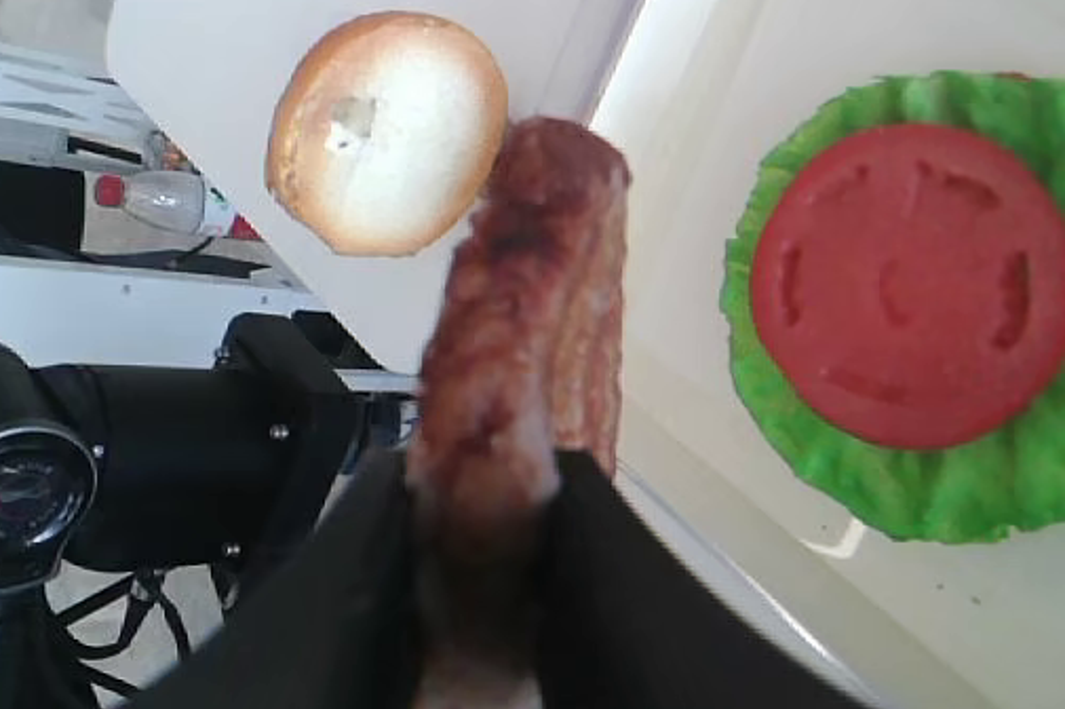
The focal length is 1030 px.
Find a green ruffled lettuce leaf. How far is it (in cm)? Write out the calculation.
Location: (1057, 465)
Edges: (935, 74), (935, 539)
Span in the image = 539 - 74 = 465 px
Physical span ≈ 11.8 cm
Depth = focal length * physical span / span in the image = 1030 * 11.8 / 465 = 26.1 cm
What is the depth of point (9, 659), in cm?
47.0
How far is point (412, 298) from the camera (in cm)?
45.6
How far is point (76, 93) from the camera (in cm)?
125.7
